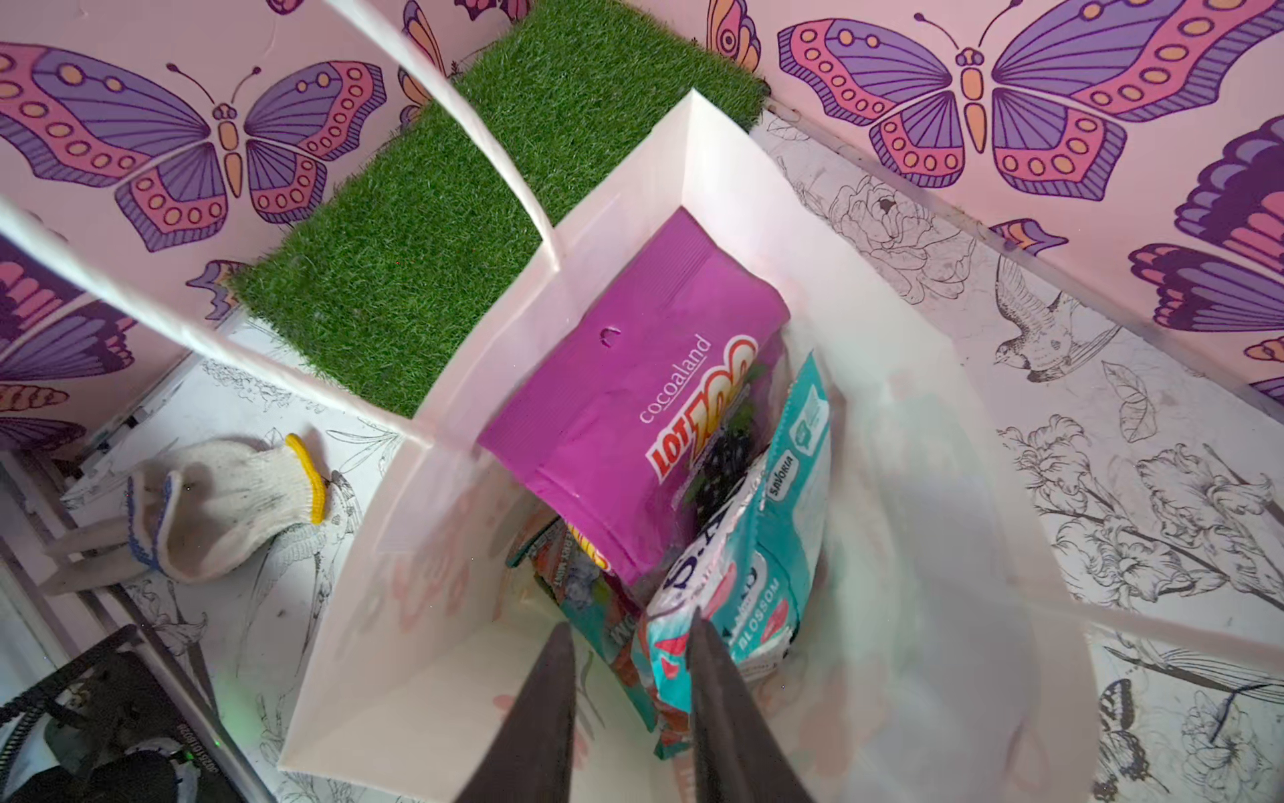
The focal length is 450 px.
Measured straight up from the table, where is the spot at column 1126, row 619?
roughly 0.0 cm
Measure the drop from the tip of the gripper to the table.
roughly 27.9 cm
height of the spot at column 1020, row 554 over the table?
roughly 25.4 cm
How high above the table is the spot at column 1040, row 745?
roughly 25.7 cm
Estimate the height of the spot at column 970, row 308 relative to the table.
roughly 0.0 cm
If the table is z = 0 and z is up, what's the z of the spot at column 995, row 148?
roughly 4.9 cm
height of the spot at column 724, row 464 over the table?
roughly 18.9 cm
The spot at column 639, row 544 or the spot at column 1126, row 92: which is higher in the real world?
the spot at column 639, row 544
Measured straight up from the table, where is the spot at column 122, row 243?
roughly 6.8 cm
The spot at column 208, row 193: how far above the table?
roughly 5.4 cm
